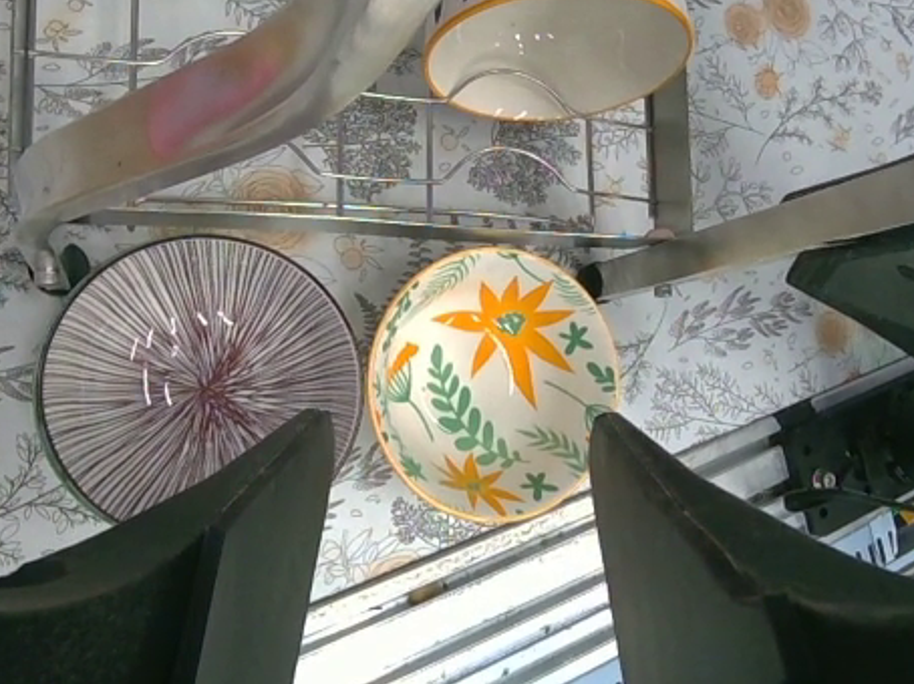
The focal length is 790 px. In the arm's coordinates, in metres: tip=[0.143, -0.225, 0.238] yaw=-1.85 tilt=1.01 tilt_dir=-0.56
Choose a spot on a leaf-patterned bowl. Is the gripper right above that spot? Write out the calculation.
Leaf-patterned bowl: at (494, 377)
Spot straight below the gripper: (263, 408)
Gap right in the image ~ 0.111 m
Gap up in the image ~ 0.015 m
Image right, in the arm's axes = (cos(yaw), sin(yaw)) = (cos(-1.85), sin(-1.85)) = (-0.276, -0.961)
Image up, in the arm's axes = (-sin(yaw), cos(yaw)) = (0.961, -0.276)
Move = gap right * image right + gap up * image up = 0.111 * (-0.276, -0.961) + 0.015 * (0.961, -0.276) = (-0.016, -0.111) m
New position = tip + move = (0.143, -0.225) + (-0.016, -0.111) = (0.127, -0.336) m
Distance to move = sqrt((-0.016)**2 + (-0.111)**2) = 0.112 m
Lined up (within 0.02 m)? 0.112 >= 0.02, so no
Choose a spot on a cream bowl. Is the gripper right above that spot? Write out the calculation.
Cream bowl: at (568, 11)
Spot straight below the gripper: (263, 408)
Gap right in the image ~ 0.103 m
Gap up in the image ~ 0.165 m
Image right, in the arm's axes = (cos(yaw), sin(yaw)) = (cos(-1.85), sin(-1.85)) = (-0.276, -0.961)
Image up, in the arm's axes = (-sin(yaw), cos(yaw)) = (0.961, -0.276)
Move = gap right * image right + gap up * image up = 0.103 * (-0.276, -0.961) + 0.165 * (0.961, -0.276) = (0.130, -0.145) m
New position = tip + move = (0.143, -0.225) + (0.130, -0.145) = (0.273, -0.370) m
Distance to move = sqrt(0.130**2 + (-0.145)**2) = 0.195 m
Lined up (within 0.02 m)? 0.195 >= 0.02, so no
